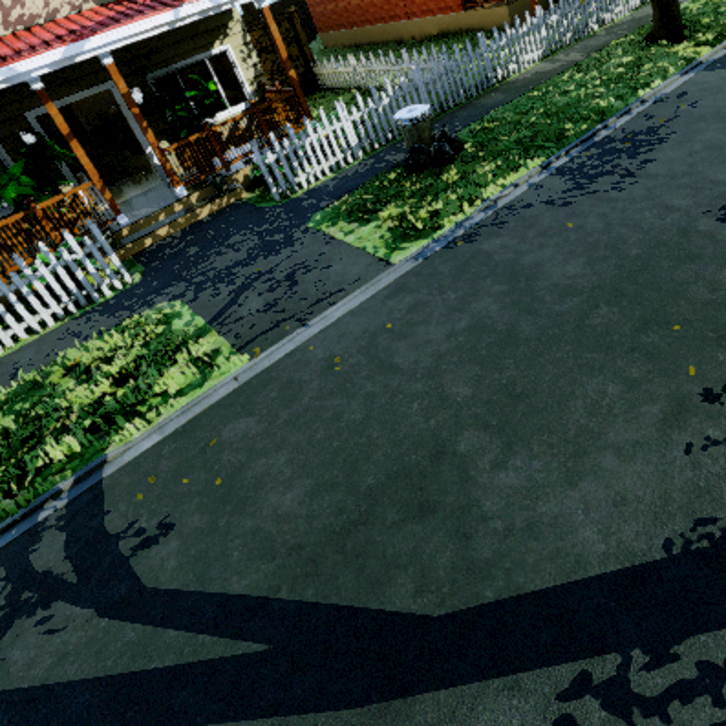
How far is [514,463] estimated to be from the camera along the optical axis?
4.63 meters

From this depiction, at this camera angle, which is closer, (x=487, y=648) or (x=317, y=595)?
(x=487, y=648)

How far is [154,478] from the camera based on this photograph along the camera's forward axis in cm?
623

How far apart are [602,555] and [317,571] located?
2.06 metres

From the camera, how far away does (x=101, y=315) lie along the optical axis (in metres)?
9.70

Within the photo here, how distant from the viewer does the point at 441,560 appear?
4264 millimetres

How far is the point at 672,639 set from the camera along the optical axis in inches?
130

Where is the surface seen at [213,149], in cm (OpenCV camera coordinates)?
(-312, -461, 1253)

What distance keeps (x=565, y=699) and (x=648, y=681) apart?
456 millimetres

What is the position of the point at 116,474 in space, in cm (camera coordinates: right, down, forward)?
(-244, 107, 656)

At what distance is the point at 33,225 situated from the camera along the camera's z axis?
11.4m

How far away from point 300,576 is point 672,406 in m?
3.12

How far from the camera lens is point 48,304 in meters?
10.7

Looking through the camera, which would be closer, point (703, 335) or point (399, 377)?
point (703, 335)

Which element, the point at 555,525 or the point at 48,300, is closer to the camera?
the point at 555,525

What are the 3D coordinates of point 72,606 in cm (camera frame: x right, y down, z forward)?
(-226, 189, 535)

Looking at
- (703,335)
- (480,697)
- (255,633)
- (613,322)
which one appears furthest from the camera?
(613,322)

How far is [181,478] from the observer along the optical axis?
19.9 ft

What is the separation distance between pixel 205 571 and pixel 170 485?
125cm

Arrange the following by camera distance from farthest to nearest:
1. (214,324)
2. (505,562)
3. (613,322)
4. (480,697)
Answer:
(214,324) → (613,322) → (505,562) → (480,697)

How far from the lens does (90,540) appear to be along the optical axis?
5.89 m

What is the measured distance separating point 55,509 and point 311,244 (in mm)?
4781

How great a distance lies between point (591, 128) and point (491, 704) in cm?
890
